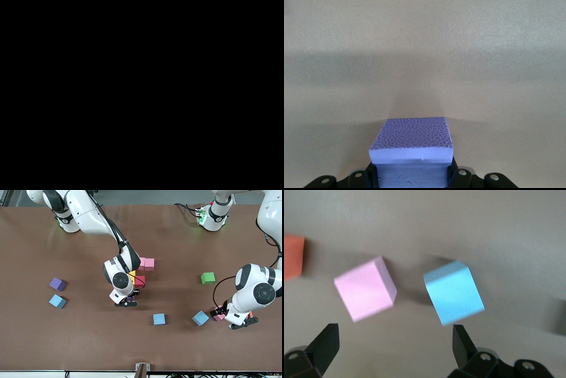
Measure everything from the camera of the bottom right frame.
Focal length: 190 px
| the light blue cube at pixel 454,292 width (real) | 6.0 centimetres |
| camera range to the light blue cube at pixel 454,292 | 25.0 centimetres |
| estimated depth of the loose pink cube at pixel 366,289 | 25.5 centimetres |
